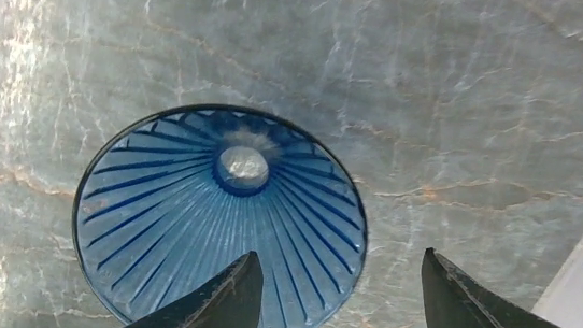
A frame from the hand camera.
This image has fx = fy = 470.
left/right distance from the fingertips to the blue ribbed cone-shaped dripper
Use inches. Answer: Left: 2 inches
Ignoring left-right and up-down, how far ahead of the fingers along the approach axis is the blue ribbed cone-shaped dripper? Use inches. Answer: 2 inches
